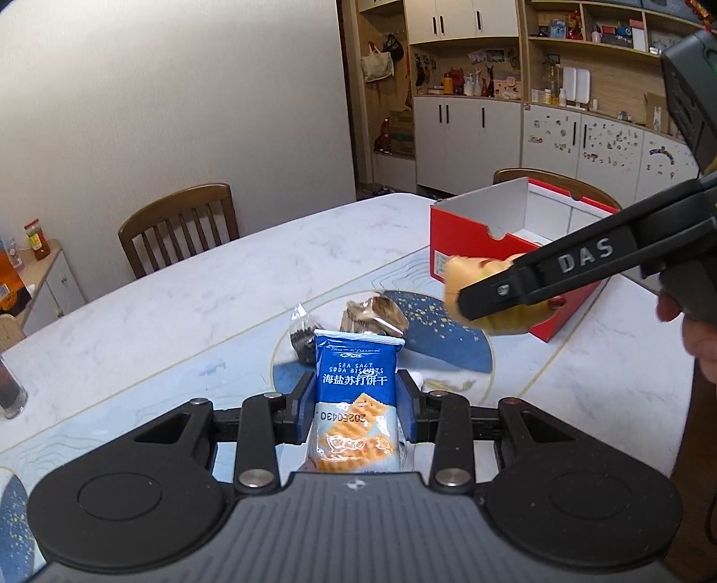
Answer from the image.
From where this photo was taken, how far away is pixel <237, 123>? Roughly 109.1 centimetres from the viewpoint.
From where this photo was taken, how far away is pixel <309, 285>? Roughly 49.7 centimetres from the viewpoint.
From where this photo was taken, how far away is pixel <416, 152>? Roughly 264.6 centimetres from the viewpoint.
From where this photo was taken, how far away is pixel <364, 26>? Roughly 242.4 centimetres from the viewpoint.
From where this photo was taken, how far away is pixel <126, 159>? Roughly 89.5 centimetres from the viewpoint.
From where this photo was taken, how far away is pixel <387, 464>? Roughly 11.8 centimetres from the viewpoint.
